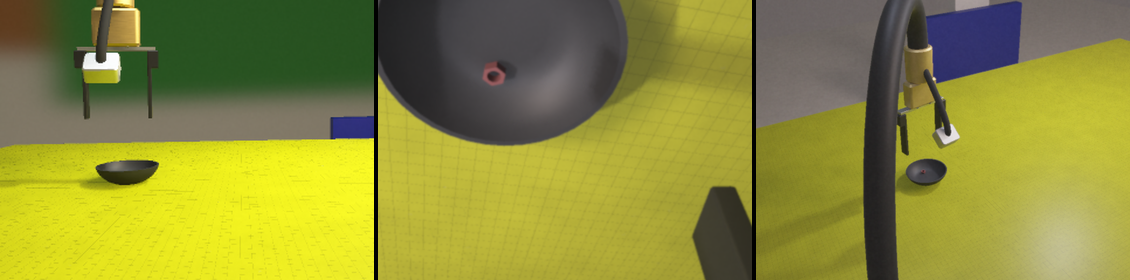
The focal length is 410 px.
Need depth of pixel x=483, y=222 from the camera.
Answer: 11.3 in
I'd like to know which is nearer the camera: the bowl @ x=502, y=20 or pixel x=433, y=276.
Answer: the bowl @ x=502, y=20
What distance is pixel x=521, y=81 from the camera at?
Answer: 7.7 in
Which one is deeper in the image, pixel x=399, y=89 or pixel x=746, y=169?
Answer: pixel x=746, y=169
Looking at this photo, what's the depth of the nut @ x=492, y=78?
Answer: 7.5 in
